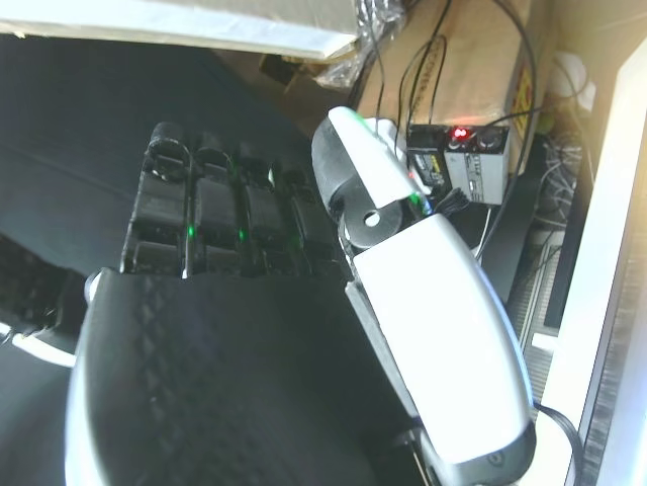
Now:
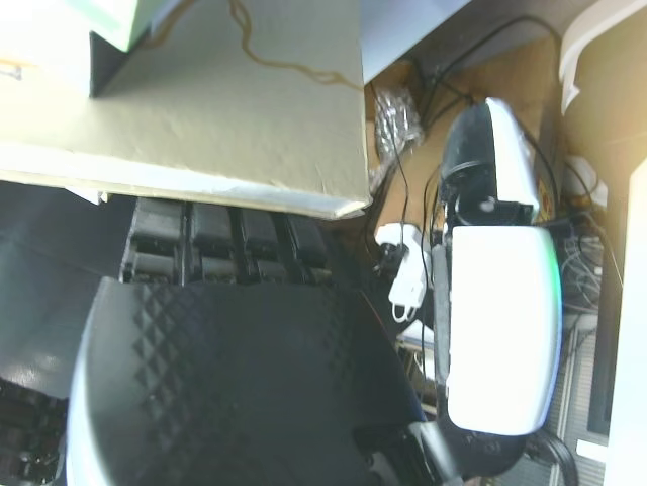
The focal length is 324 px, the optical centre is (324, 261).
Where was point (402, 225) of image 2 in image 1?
[377, 120]
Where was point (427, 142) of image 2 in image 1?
[409, 25]
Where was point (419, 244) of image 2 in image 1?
[393, 139]
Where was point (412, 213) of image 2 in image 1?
[389, 107]
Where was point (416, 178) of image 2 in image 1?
[394, 68]
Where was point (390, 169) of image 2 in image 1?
[368, 58]
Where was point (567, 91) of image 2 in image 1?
out of view
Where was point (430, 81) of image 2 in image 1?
out of view
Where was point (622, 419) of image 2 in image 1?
[573, 308]
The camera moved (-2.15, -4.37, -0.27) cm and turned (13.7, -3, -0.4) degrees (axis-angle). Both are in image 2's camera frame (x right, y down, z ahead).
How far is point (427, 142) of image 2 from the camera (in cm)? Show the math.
Match in image 1: (409, 25)
Lens distortion: too large to triangulate
Estimated depth ≈ 69.9 cm
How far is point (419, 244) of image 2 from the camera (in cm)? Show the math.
Match in image 1: (393, 139)
Lens distortion: small
Corrected for the turn = (393, 139) rotated by (-13.7, 3, 0.4) degrees = (407, 221)
Parallax in y = 221 - 244 = -23 px
Pixels from centre = 221 - 261 = -40 px
Depth = (focal length × move down - pixels from centre × move ahead) / parallax = (324 × (-4.37) - (-40) × (-0.27)) / (-23) = (-1415.88 - 10.8) / (-23) = -1426.68 / (-23) = 62.0 cm
